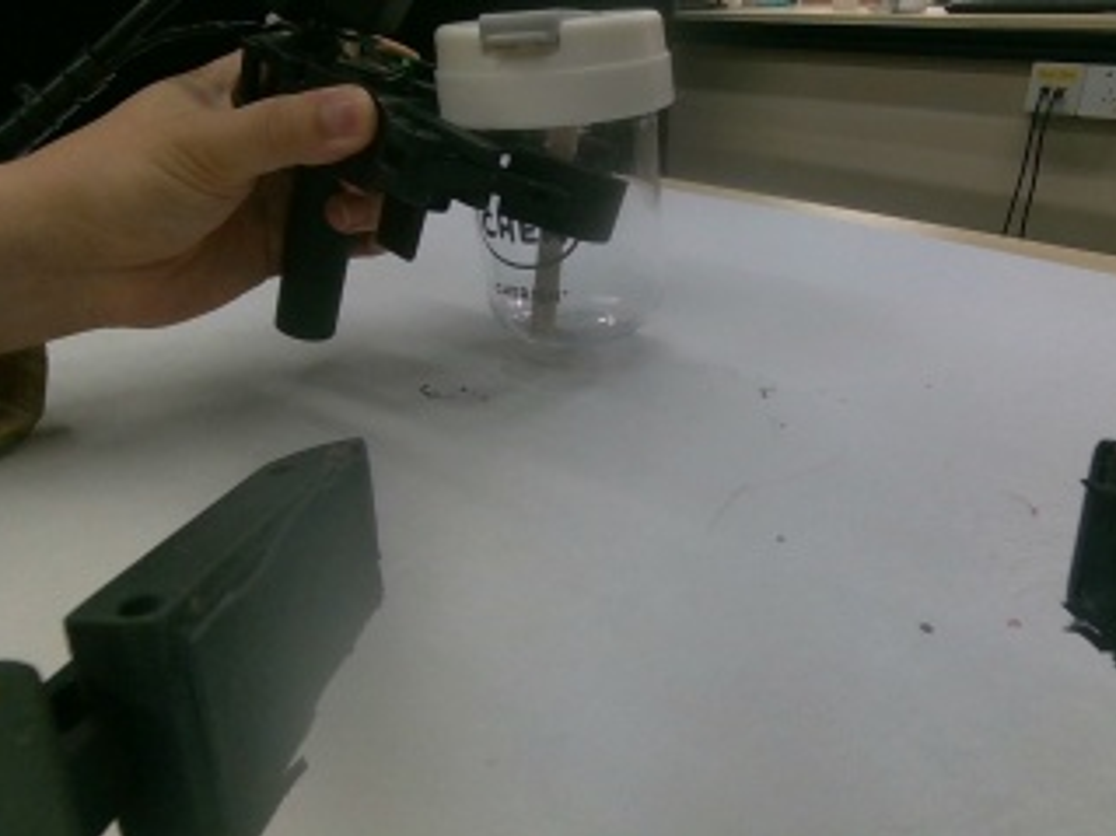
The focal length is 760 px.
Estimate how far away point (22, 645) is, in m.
0.183
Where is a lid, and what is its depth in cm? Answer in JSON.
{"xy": [547, 68], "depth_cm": 23.7}
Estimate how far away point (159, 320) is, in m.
0.268
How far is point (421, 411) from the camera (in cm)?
28.1
